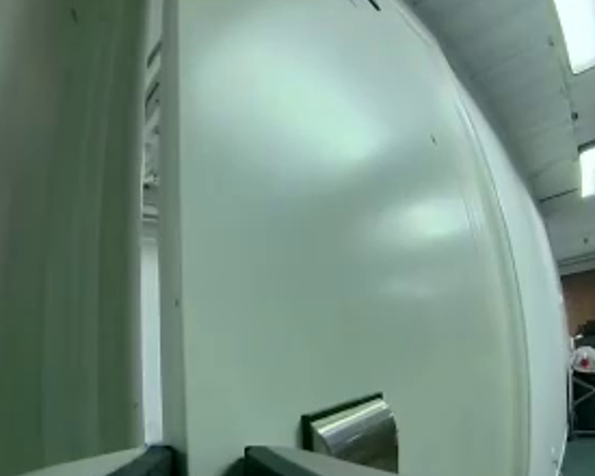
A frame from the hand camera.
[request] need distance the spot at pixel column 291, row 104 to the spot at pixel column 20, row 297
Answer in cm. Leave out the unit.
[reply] 16.3
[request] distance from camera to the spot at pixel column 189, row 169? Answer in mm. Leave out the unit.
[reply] 121
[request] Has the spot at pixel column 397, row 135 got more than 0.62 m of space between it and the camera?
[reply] no
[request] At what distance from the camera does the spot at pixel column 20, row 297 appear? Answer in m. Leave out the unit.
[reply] 0.097
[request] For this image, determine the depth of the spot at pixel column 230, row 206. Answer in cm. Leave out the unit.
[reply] 13.0
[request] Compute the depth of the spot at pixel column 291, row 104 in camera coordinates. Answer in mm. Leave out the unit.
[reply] 178
